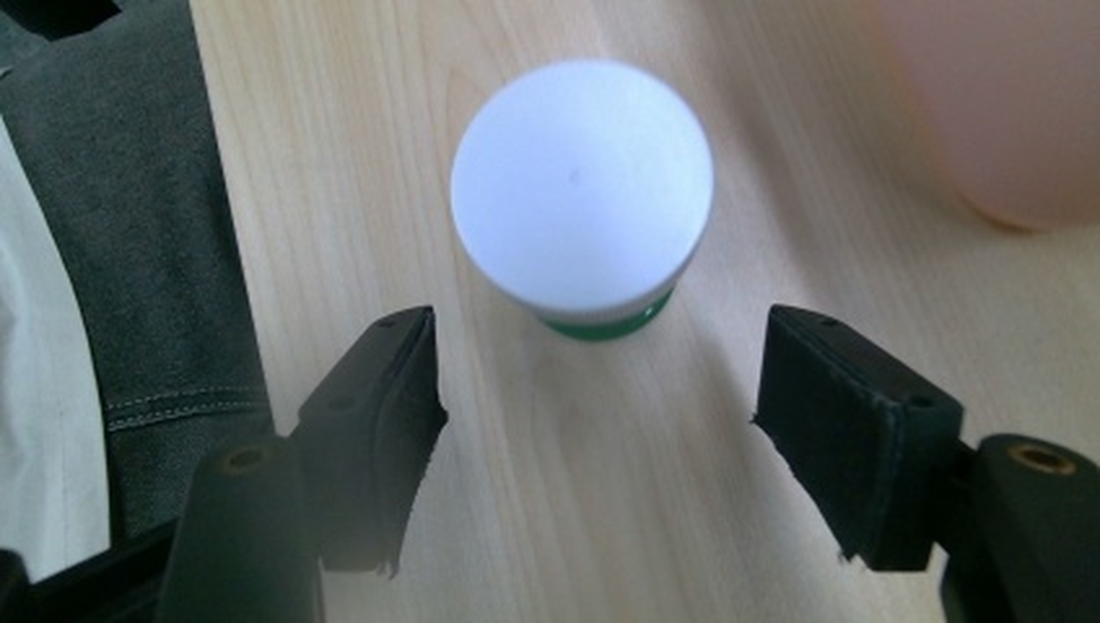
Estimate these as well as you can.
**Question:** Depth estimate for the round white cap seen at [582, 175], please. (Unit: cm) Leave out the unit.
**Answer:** 8.3

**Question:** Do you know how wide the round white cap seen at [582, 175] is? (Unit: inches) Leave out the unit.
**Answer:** 1.5

